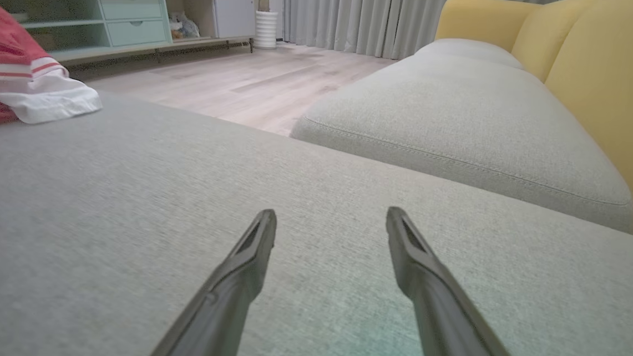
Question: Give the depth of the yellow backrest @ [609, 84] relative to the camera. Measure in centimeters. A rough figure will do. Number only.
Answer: 60

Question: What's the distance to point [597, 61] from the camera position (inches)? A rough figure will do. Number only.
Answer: 28

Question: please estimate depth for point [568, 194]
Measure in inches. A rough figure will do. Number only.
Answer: 13

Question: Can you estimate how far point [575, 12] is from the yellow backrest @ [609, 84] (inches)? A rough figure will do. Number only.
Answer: 28

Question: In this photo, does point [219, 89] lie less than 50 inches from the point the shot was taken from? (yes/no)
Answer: No.

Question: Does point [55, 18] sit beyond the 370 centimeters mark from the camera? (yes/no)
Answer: No.

